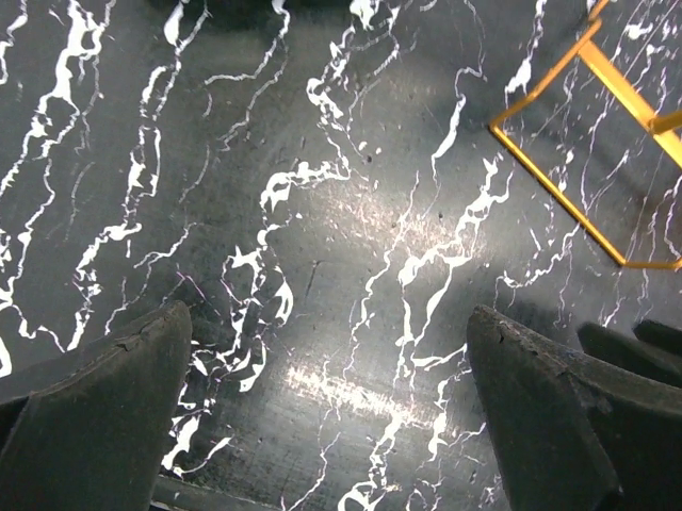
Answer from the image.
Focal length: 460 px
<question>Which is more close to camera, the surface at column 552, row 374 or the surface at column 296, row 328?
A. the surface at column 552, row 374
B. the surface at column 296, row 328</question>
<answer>A. the surface at column 552, row 374</answer>
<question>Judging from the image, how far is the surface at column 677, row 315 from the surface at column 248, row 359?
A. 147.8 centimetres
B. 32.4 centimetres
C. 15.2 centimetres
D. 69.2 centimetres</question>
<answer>B. 32.4 centimetres</answer>
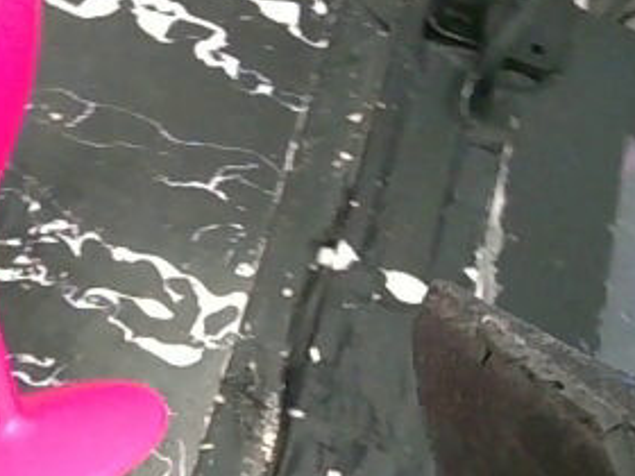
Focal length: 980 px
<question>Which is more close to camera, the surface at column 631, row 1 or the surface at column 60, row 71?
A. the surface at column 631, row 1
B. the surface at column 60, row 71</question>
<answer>B. the surface at column 60, row 71</answer>
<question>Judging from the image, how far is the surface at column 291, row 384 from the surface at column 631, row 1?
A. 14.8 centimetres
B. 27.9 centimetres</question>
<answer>B. 27.9 centimetres</answer>
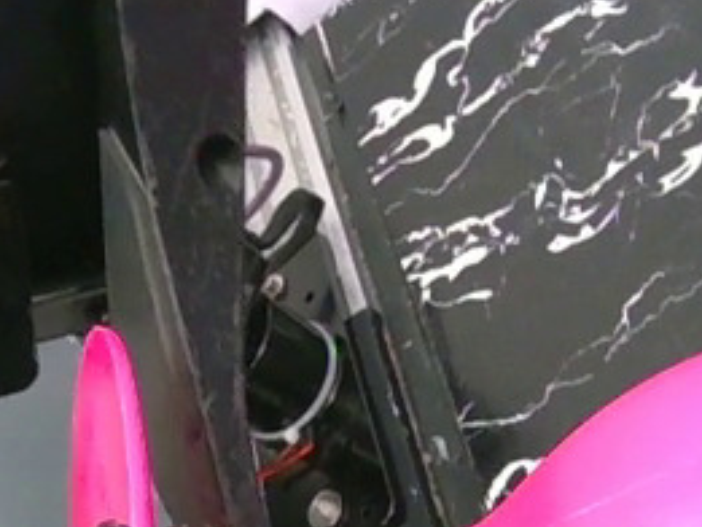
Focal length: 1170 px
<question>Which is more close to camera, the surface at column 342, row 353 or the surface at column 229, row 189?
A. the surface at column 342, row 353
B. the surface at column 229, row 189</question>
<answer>B. the surface at column 229, row 189</answer>
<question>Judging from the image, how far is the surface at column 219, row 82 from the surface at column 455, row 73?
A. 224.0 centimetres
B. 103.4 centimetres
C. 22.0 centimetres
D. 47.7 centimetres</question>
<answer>D. 47.7 centimetres</answer>
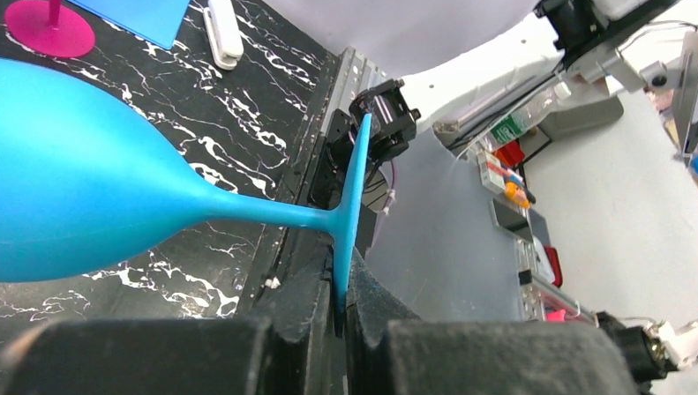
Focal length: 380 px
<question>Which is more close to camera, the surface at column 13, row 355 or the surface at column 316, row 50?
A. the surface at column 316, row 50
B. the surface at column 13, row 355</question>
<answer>B. the surface at column 13, row 355</answer>
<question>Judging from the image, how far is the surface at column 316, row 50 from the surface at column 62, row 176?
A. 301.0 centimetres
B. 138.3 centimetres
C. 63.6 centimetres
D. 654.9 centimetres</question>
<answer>C. 63.6 centimetres</answer>
